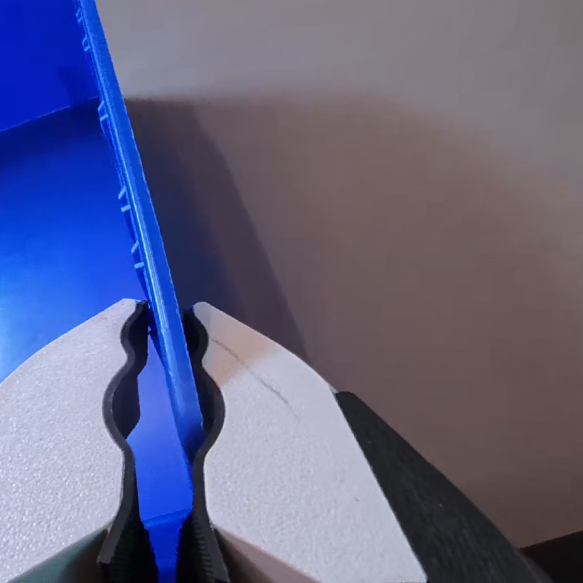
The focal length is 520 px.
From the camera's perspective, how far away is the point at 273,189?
26.2 centimetres

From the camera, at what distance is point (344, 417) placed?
9.2 centimetres

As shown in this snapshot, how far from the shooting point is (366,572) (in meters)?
0.065

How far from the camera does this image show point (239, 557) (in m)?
0.065

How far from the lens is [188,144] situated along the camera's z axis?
285 mm

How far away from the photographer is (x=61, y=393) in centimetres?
8.5
